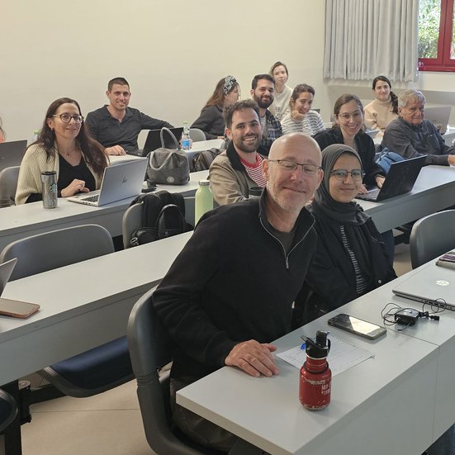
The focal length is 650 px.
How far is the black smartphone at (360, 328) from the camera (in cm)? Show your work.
Edges: (331, 317), (383, 335)
True span parallel to the image plane ≈ 15.8 cm
Span in pixels = √((383 − 331)² + (335 − 317)²) = 55 px
Distance = focal length × true span / span in pixels = 650 × 15.8 / 55 = 186.7 cm
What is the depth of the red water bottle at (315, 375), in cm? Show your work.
Edges: (318, 330), (318, 410)
True span parallel to the image plane ≈ 17.5 cm
Span in pixels = 410 − 330 = 80 px
Distance = focal length × true span / span in pixels = 650 × 17.5 / 80 = 142.2 cm
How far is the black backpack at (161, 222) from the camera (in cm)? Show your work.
Edges: (123, 245), (192, 225)
True span parallel to the image plane ≈ 33.9 cm
Span in pixels = √((192 − 123)² + (245 − 225)²) = 72 px
Distance = focal length × true span / span in pixels = 650 × 33.9 / 72 = 306.0 cm
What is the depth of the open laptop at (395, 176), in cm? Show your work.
Edges: (361, 197), (425, 157)
True span parallel to the image plane ≈ 43.4 cm
Span in pixels = √((425 − 361)² + (197 − 157)²) = 75 px
Distance = focal length × true span / span in pixels = 650 × 43.4 / 75 = 376.1 cm
